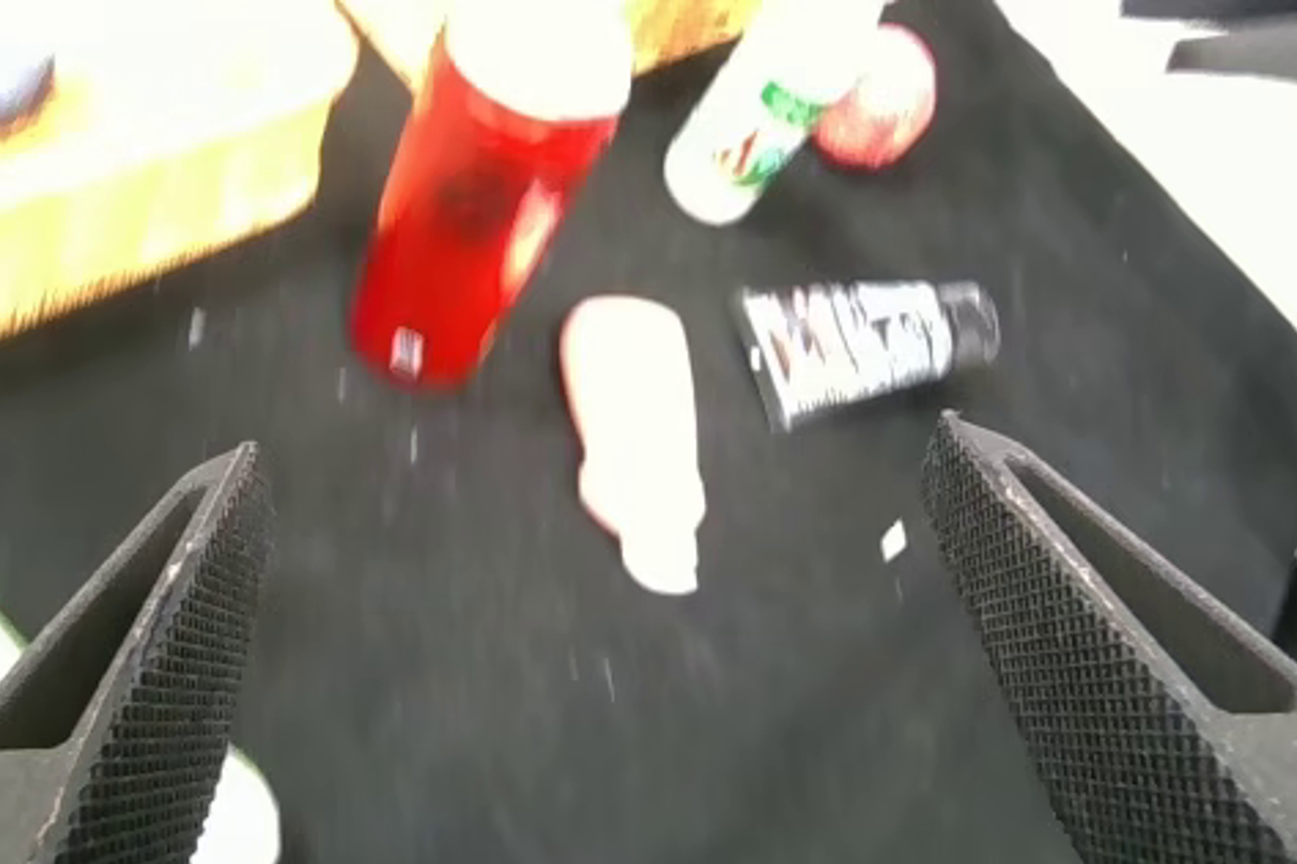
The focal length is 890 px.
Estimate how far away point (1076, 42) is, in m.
0.667
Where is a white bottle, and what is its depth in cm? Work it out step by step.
Pixel: (796, 64)
Edge pixels: (725, 68), (813, 125)
Apparent size = sqrt((813 - 725)^2 + (125 - 68)^2) = 105 px
Actual size ≈ 4.7 cm
Distance = focal length * actual size / apparent size = 890 * 4.7 / 105 = 39.8 cm
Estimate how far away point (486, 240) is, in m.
0.272
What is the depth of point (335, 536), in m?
0.309
